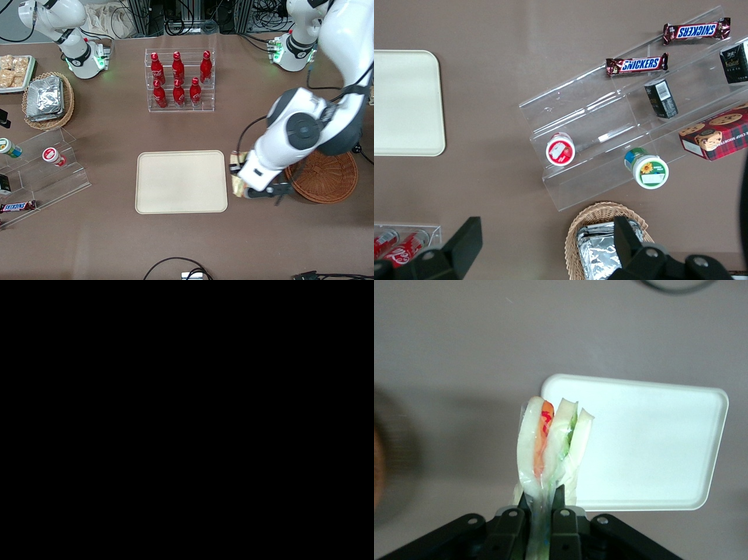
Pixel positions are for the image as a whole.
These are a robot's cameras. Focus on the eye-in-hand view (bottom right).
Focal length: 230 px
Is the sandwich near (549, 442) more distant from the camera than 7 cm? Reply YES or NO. YES
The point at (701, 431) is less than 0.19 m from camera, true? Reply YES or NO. NO
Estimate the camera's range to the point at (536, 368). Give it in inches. 15.7 in
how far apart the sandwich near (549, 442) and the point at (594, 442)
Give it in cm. 29.6 cm
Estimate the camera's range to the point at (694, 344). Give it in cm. 43.3 cm
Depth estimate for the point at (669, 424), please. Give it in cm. 45.6 cm
